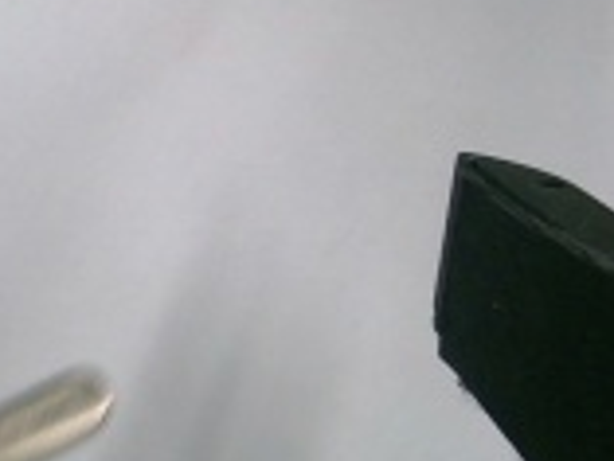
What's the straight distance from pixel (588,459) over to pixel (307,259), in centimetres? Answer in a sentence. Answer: Going straight from pixel (588,459) to pixel (307,259) covers 13.0 centimetres.
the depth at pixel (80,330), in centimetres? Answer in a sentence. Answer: From the viewpoint of this photo, pixel (80,330) is 19.0 centimetres away.
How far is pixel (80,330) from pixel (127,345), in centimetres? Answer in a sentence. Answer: Pixel (80,330) and pixel (127,345) are 1.1 centimetres apart.
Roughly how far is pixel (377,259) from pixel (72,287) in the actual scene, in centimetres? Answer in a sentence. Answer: The distance of pixel (377,259) from pixel (72,287) is about 7.5 centimetres.
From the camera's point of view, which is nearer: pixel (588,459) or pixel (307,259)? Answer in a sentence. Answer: Between pixel (307,259) and pixel (588,459), the nearer to the camera turns out to be pixel (588,459).
